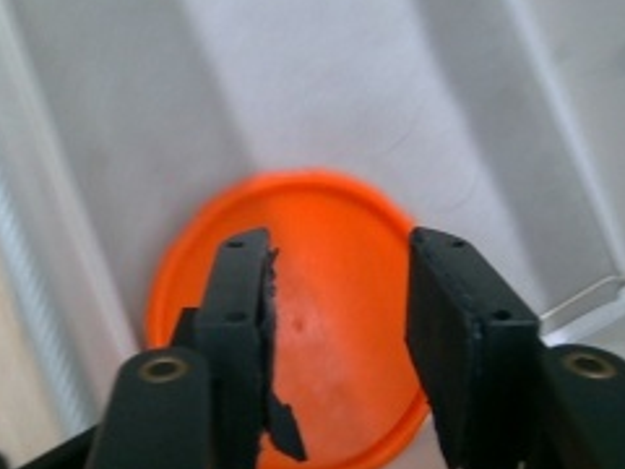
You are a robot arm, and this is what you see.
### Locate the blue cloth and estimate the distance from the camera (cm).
Blue cloth not visible

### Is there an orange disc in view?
Yes

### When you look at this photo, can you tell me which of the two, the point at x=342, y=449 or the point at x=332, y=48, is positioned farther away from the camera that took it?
point at x=332, y=48

